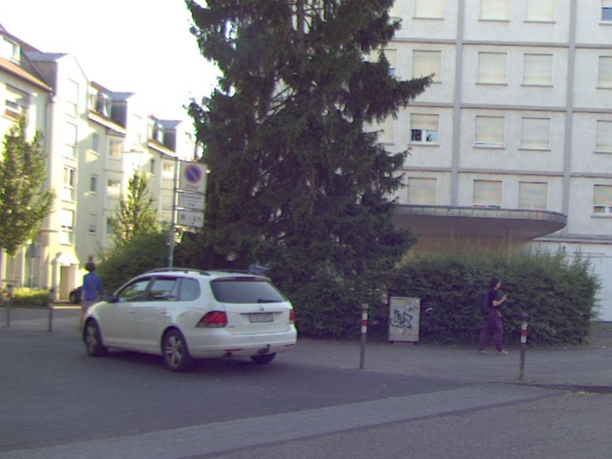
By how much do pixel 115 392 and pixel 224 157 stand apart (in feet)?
31.6

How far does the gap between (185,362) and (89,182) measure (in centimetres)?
4414

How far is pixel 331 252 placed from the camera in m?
16.9

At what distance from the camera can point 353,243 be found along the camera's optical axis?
56.6ft

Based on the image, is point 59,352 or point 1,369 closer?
point 1,369

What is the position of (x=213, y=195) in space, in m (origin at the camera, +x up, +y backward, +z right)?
(0.85, -19.65, -2.40)

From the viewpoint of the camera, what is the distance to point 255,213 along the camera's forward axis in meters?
17.7

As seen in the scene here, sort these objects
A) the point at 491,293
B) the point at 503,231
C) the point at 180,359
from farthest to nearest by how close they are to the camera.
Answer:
1. the point at 503,231
2. the point at 491,293
3. the point at 180,359

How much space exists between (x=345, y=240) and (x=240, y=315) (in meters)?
6.69

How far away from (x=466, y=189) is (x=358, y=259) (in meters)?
16.3

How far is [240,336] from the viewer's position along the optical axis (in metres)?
10.3

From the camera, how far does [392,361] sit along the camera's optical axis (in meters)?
11.5

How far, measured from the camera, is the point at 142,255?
1889 centimetres

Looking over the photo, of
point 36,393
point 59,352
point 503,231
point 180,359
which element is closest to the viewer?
point 36,393

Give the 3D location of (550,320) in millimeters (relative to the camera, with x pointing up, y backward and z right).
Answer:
(-2354, -17929, 6655)

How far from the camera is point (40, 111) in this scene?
47305mm

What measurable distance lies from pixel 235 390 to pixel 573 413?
4.16 metres

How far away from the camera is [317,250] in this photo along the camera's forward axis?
1676cm

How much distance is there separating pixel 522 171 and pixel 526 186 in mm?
724

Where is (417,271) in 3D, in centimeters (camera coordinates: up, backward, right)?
(-99, -1677, 274)

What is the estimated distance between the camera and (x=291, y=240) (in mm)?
17286

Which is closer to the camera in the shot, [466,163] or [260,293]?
[260,293]

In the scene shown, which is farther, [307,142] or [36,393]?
[307,142]
